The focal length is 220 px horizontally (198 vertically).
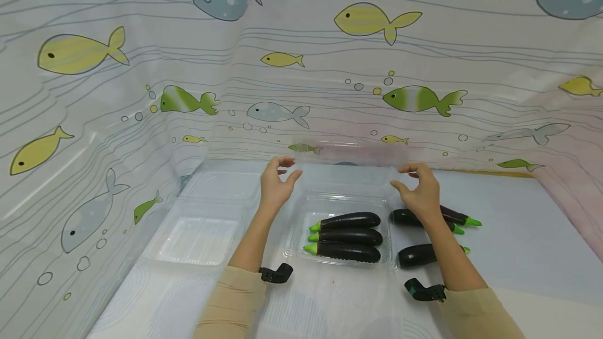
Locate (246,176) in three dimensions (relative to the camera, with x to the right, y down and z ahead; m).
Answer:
(-0.181, 0.023, 0.669)

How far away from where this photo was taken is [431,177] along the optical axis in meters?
0.426

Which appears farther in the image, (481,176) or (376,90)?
(481,176)

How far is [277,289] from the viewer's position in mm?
454

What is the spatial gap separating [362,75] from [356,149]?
227mm

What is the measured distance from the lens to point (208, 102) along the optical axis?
50.0 centimetres

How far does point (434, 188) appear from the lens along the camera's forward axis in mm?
417

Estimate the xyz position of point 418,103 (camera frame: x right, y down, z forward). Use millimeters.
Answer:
(259, -168, 505)

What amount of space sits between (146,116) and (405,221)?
24.65 inches

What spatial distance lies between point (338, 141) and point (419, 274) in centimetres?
39.6

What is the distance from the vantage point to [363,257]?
0.472 metres

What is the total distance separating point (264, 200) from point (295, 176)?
0.282 ft

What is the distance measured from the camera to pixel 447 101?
0.498m

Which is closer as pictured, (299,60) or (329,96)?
(299,60)

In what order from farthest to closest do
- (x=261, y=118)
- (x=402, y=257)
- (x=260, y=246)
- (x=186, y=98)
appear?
(x=261, y=118) > (x=186, y=98) > (x=402, y=257) > (x=260, y=246)

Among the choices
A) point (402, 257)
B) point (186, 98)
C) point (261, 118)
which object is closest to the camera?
point (402, 257)

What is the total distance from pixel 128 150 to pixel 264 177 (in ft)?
0.903

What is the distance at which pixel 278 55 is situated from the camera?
1.509 feet

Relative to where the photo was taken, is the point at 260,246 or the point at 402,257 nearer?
the point at 260,246

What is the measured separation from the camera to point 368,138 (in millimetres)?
598

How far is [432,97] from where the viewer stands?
0.493 meters

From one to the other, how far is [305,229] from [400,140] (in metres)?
0.355

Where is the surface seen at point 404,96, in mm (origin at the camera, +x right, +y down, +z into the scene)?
(221, -182, 497)
